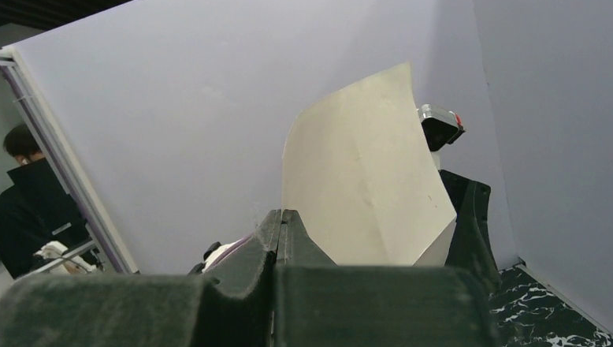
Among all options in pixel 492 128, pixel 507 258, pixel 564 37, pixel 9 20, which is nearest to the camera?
pixel 564 37

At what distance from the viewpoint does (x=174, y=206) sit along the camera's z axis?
87.1 centimetres

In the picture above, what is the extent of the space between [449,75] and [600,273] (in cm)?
53.4

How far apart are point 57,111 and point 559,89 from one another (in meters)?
1.087

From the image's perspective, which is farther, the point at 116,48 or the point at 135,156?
the point at 135,156

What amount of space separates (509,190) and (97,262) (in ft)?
3.905

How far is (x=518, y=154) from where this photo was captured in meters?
0.847

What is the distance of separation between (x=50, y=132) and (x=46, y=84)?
0.356 feet

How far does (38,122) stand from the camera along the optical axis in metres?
0.767

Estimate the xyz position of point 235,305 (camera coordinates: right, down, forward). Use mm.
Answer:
(-10, 18, 46)

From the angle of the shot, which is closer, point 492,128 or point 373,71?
point 373,71

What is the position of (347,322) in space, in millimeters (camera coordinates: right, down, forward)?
(4, 13, 31)

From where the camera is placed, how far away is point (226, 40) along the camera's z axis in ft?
2.569

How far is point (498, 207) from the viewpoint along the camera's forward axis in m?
0.959

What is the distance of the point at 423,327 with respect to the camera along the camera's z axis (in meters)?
0.031

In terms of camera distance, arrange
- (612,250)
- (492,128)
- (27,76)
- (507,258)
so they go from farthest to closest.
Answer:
(507,258) > (492,128) > (27,76) > (612,250)

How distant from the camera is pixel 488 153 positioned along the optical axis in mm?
912

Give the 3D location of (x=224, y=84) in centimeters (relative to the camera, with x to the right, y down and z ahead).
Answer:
(-19.4, -21.0, 80.7)

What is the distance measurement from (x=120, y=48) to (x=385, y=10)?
0.617 metres

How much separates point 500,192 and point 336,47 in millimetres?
598

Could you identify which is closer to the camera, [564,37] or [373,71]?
[564,37]

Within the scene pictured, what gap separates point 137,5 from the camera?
74.6 cm

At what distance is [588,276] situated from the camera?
74.7 centimetres
